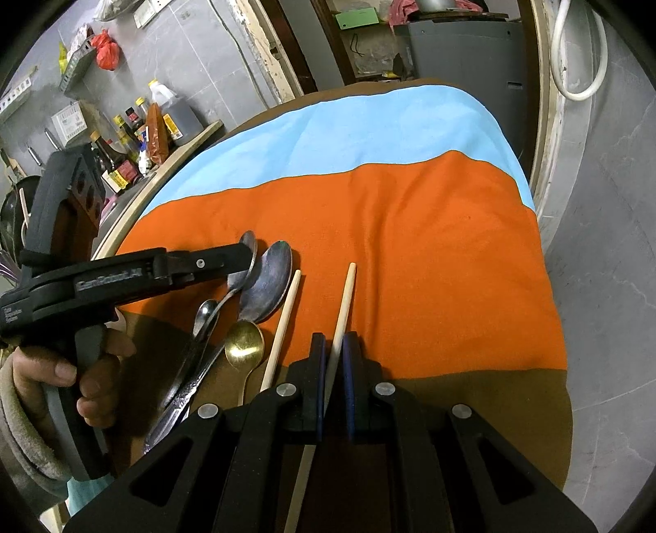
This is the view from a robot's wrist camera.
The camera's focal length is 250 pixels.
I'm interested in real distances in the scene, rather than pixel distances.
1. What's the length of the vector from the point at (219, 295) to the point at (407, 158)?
About 17.6 cm, straight-line.
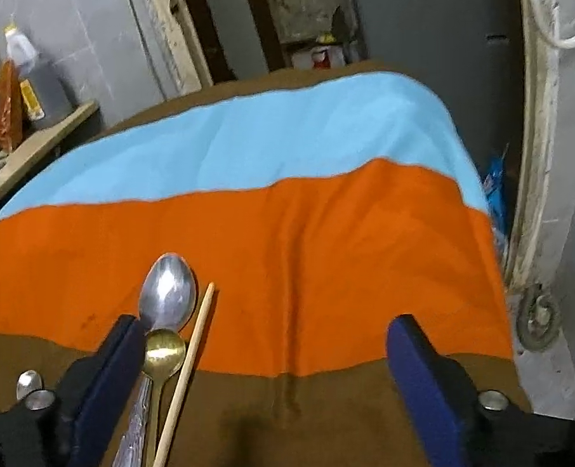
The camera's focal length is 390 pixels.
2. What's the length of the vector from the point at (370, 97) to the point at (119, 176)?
About 25.4 cm, straight-line.
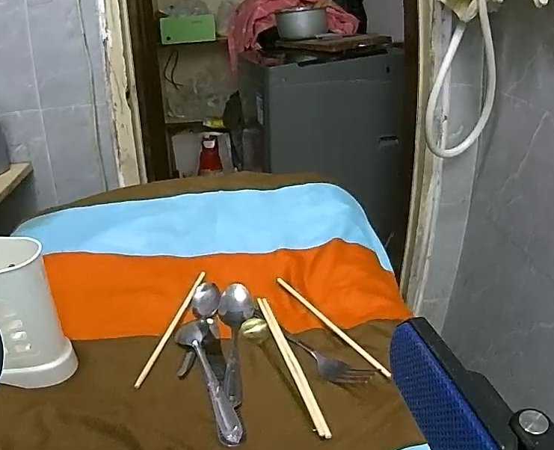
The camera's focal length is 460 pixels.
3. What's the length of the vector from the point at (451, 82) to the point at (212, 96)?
About 135.3 cm, straight-line.
